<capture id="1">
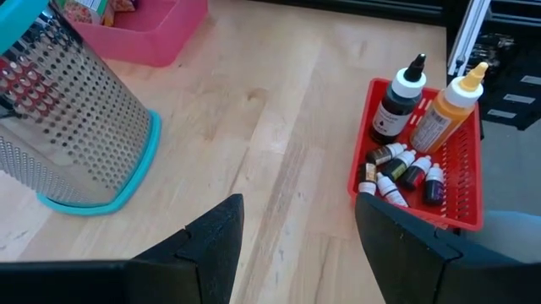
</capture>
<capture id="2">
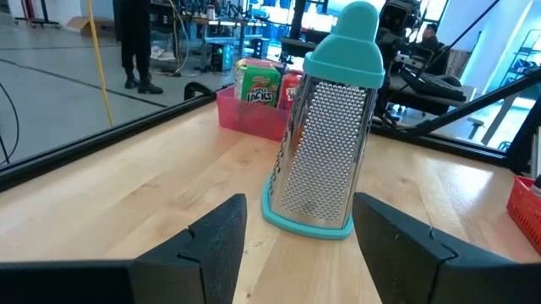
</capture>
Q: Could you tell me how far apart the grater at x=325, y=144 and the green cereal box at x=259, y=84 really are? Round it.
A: ~30 cm
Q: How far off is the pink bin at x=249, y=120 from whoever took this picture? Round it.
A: ~55 cm
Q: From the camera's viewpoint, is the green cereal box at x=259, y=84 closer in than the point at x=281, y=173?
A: no
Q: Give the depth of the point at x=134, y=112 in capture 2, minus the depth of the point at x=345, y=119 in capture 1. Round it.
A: 235 cm
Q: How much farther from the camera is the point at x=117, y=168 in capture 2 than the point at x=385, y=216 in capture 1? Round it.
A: 29 cm
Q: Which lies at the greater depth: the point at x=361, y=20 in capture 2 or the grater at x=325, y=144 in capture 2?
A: the grater at x=325, y=144 in capture 2
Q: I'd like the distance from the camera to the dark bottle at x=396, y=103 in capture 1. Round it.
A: ~27 cm
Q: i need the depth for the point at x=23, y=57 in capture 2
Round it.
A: ~350 cm
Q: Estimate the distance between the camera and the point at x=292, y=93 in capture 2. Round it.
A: ~54 cm
